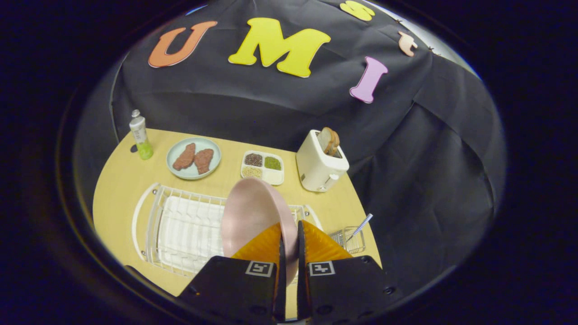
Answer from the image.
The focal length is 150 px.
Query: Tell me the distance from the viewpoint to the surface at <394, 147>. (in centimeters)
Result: Depth: 77.4 centimeters.
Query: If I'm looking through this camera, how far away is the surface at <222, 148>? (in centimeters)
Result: 53.8 centimeters, roughly.
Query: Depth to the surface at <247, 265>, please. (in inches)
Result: About 2.4 inches.
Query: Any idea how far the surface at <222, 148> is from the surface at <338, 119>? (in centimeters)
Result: roughly 57.5 centimeters
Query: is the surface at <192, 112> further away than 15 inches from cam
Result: yes
